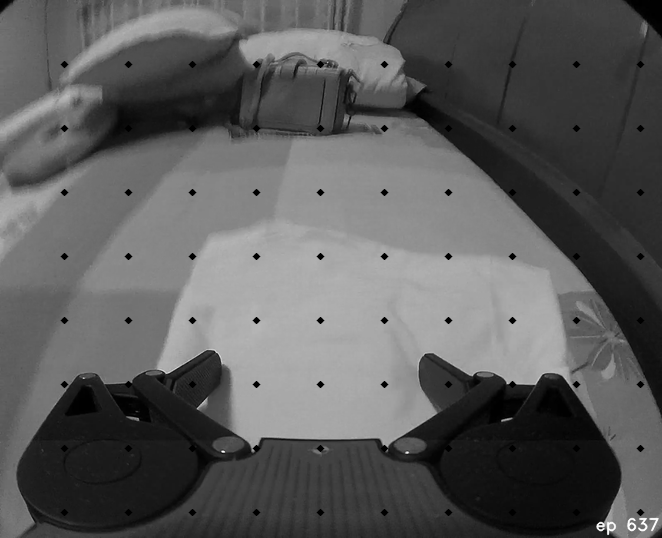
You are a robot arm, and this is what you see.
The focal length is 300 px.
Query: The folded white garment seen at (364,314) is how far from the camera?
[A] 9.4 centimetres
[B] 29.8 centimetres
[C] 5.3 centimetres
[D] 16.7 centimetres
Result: [D]
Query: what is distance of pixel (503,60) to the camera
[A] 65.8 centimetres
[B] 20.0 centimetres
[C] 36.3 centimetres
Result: [C]
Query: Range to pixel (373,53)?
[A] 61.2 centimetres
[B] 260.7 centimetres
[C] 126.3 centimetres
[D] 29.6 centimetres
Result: [A]
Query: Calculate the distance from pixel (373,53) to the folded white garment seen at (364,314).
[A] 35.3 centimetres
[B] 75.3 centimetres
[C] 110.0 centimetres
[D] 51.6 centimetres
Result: [B]
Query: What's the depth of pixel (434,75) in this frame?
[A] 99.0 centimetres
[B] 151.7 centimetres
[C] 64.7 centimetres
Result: [C]
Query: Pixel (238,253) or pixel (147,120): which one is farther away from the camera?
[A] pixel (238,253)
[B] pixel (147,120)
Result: [B]
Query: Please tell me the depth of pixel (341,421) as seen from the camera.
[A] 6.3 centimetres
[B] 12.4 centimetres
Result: [B]
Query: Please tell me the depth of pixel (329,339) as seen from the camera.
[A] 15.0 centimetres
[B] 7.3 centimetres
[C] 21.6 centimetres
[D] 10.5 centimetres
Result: [A]
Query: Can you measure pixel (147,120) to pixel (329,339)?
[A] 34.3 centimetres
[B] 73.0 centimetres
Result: [B]
